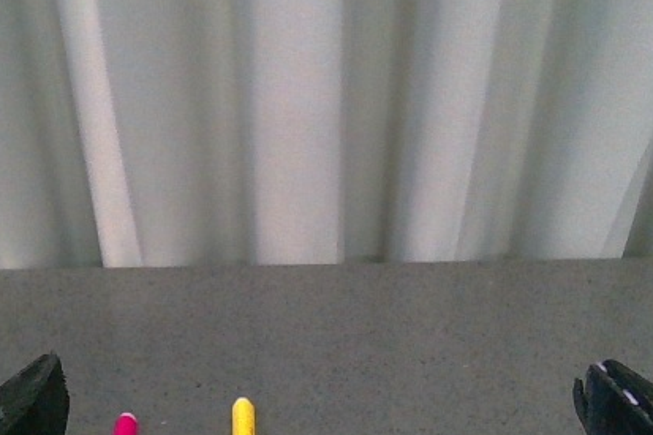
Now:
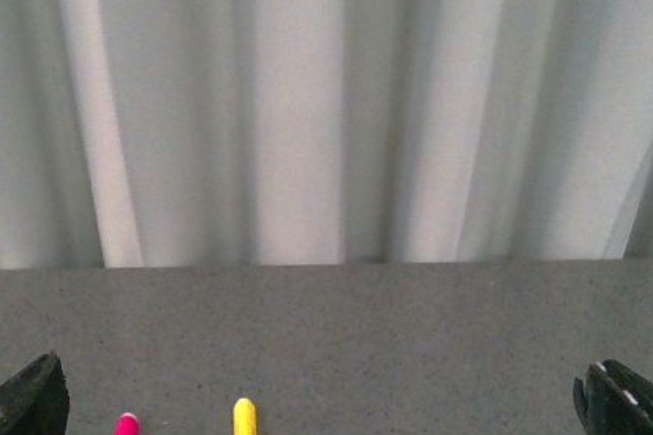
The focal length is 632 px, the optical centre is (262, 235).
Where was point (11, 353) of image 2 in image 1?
[10, 353]
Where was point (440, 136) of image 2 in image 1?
[438, 136]
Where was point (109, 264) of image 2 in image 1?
[108, 264]
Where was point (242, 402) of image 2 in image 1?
[241, 402]
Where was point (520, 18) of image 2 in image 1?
[519, 17]
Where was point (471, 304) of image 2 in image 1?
[470, 303]
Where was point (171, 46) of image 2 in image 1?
[169, 46]
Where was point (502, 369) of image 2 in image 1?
[500, 368]
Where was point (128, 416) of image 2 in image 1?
[127, 416]
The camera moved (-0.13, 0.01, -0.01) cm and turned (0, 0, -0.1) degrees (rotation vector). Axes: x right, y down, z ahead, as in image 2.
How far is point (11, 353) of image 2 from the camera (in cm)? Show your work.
In image 1: (10, 353)
Lens distortion: small
With the camera's turn undone = (10, 353) rotated by (0, 0, 0.1) degrees = (10, 353)
Shift in x = 10 - 11 = -1 px, too small to triangulate
Depth by eye ≈ 53.5 cm
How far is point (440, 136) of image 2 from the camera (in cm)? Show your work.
In image 1: (438, 136)
Lens distortion: small
With the camera's turn undone = (438, 136) rotated by (0, 0, 0.1) degrees = (438, 136)
Shift in x = 438 - 440 = -2 px, too small to triangulate
Depth by eye ≈ 58.7 cm
